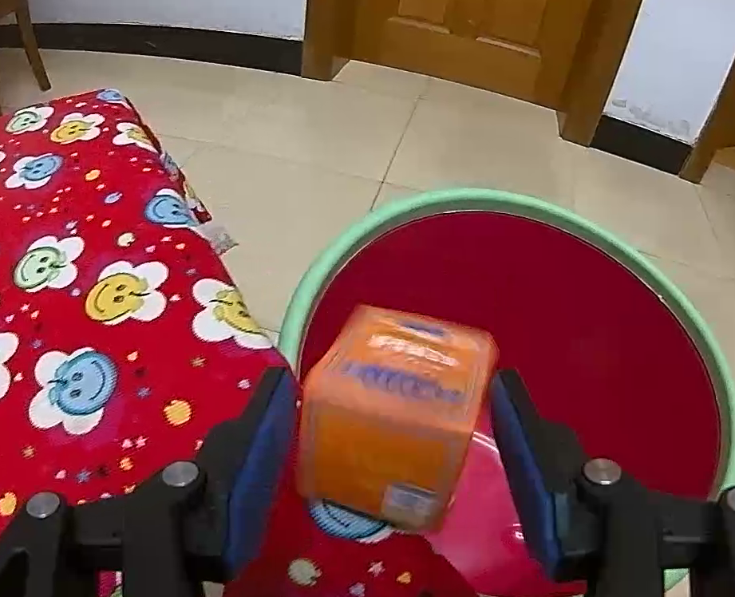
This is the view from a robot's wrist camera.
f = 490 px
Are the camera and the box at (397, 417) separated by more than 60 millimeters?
Yes
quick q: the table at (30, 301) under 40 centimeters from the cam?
Yes
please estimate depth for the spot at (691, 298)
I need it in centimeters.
102
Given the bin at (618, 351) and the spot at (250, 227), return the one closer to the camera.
bin at (618, 351)
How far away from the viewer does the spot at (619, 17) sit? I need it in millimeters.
1095
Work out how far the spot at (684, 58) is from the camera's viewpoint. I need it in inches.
44
